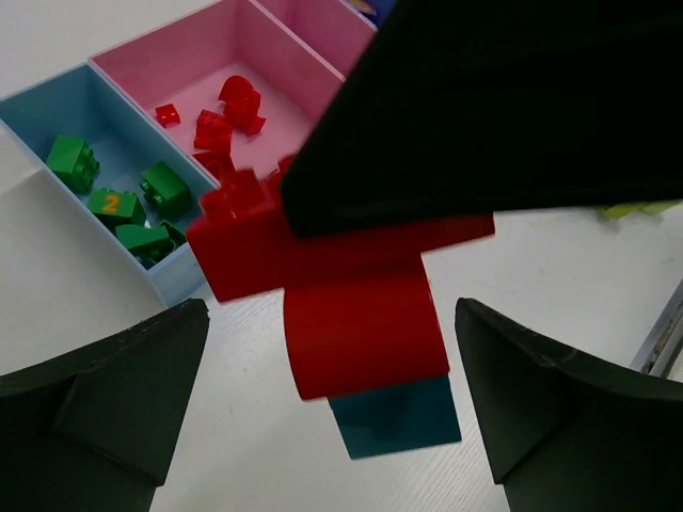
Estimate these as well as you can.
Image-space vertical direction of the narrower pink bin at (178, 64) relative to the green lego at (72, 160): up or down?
up
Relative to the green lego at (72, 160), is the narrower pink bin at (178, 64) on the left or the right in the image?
right
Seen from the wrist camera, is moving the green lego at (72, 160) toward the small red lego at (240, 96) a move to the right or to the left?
right
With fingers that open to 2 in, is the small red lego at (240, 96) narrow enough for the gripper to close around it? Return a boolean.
true
